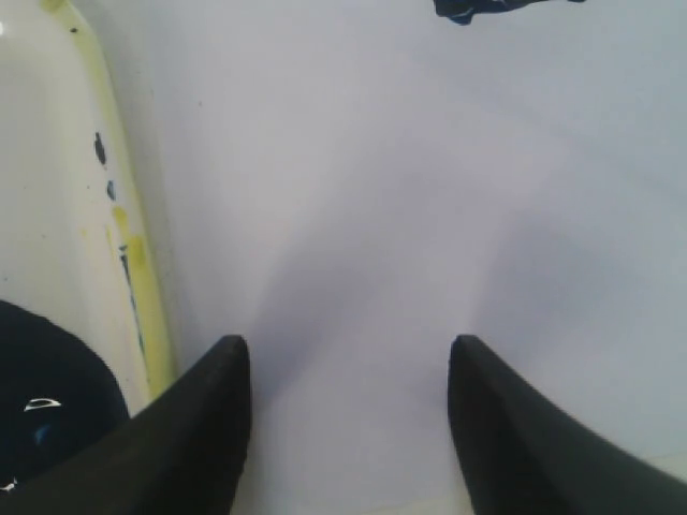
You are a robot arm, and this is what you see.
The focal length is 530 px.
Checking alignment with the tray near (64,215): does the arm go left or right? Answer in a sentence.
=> I'd say left.
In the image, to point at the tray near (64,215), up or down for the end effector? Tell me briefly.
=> Direction: up.
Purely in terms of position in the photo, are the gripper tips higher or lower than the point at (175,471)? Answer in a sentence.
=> In the photo, the gripper tips appear higher than the point at (175,471).
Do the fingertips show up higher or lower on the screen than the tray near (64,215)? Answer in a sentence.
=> The fingertips are lower in the image.
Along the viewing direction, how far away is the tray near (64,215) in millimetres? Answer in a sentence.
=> Its depth is about 135 mm.
